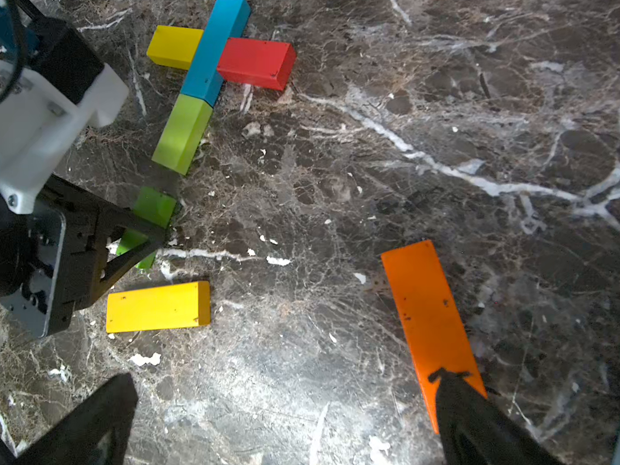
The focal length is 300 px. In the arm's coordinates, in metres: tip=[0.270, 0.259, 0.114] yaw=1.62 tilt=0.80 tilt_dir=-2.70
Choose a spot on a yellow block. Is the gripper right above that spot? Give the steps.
Yellow block: at (173, 306)
Where the gripper would land: (343, 347)
Error right in the picture ≈ -0.122 m
Error up in the picture ≈ 0.022 m
Picture right, in the arm's axes = (cos(yaw), sin(yaw)) = (cos(1.62), sin(1.62)) = (-0.049, 0.999)
Picture up, in the arm's axes = (-sin(yaw), cos(yaw)) = (-0.999, -0.049)
Move = error right · picture right + error up · picture up = -0.122 · (-0.049, 0.999) + 0.022 · (-0.999, -0.049) = (-0.016, -0.123) m
Target = tip + move = (0.270, 0.259) + (-0.016, -0.123) = (0.254, 0.136) m
Length of the move = √((-0.016)² + (-0.123)²) = 0.124 m
Lined up (within 0.02 m)? 0.124 ≥ 0.02, so no
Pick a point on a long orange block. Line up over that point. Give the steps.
Long orange block: at (434, 328)
Where the gripper would land: (343, 347)
Error right in the picture ≈ 0.052 m
Error up in the picture ≈ 0.012 m
Picture right, in the arm's axes = (cos(yaw), sin(yaw)) = (cos(1.62), sin(1.62)) = (-0.049, 0.999)
Picture up, in the arm's axes = (-sin(yaw), cos(yaw)) = (-0.999, -0.049)
Move = error right · picture right + error up · picture up = 0.052 · (-0.049, 0.999) + 0.012 · (-0.999, -0.049) = (-0.015, 0.051) m
Target = tip + move = (0.270, 0.259) + (-0.015, 0.051) = (0.255, 0.310) m
Length of the move = √((-0.015)² + 0.051²) = 0.053 m
Lined up before the move (within 0.02 m)? 0.053 ≥ 0.02, so no
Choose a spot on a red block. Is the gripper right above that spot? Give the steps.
Red block: at (255, 63)
Where the gripper would land: (343, 347)
Error right in the picture ≈ -0.054 m
Error up in the picture ≈ 0.196 m
Picture right, in the arm's axes = (cos(yaw), sin(yaw)) = (cos(1.62), sin(1.62)) = (-0.049, 0.999)
Picture up, in the arm's axes = (-sin(yaw), cos(yaw)) = (-0.999, -0.049)
Move = error right · picture right + error up · picture up = -0.054 · (-0.049, 0.999) + 0.196 · (-0.999, -0.049) = (-0.193, -0.064) m
Target = tip + move = (0.270, 0.259) + (-0.193, -0.064) = (0.077, 0.195) m
Length of the move = √((-0.193)² + (-0.064)²) = 0.203 m
Lined up (within 0.02 m)? 0.203 ≥ 0.02, so no
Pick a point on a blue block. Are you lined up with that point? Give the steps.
Blue block: at (229, 18)
Where the gripper would land: (343, 347)
Error right in the picture ≈ -0.080 m
Error up in the picture ≈ 0.244 m
Picture right, in the arm's axes = (cos(yaw), sin(yaw)) = (cos(1.62), sin(1.62)) = (-0.049, 0.999)
Picture up, in the arm's axes = (-sin(yaw), cos(yaw)) = (-0.999, -0.049)
Move = error right · picture right + error up · picture up = -0.080 · (-0.049, 0.999) + 0.244 · (-0.999, -0.049) = (-0.240, -0.092) m
Target = tip + move = (0.270, 0.259) + (-0.240, -0.092) = (0.030, 0.167) m
Length of the move = √((-0.240)² + (-0.092)²) = 0.257 m
Lined up (within 0.02 m)? 0.257 ≥ 0.02, so no
